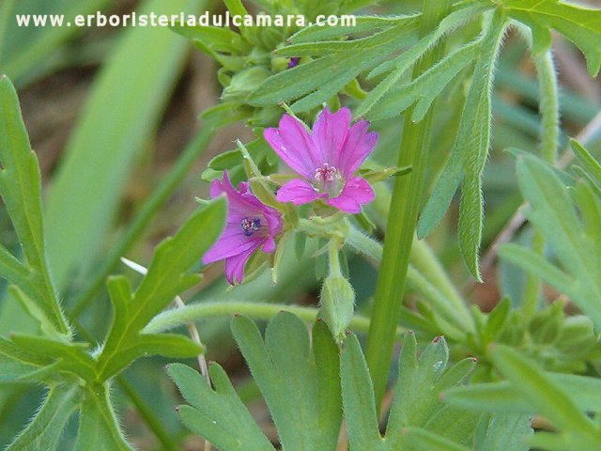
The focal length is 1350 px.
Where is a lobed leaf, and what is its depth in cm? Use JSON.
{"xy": [158, 293], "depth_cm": 11.0}
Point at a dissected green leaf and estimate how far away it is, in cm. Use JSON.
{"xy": [476, 143], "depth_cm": 11.9}
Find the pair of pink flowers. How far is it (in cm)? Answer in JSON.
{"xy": [315, 182], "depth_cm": 12.0}
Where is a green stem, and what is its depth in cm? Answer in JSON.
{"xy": [547, 156], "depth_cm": 14.6}
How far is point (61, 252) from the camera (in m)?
0.180
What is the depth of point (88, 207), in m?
0.187
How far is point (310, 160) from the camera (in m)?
0.120
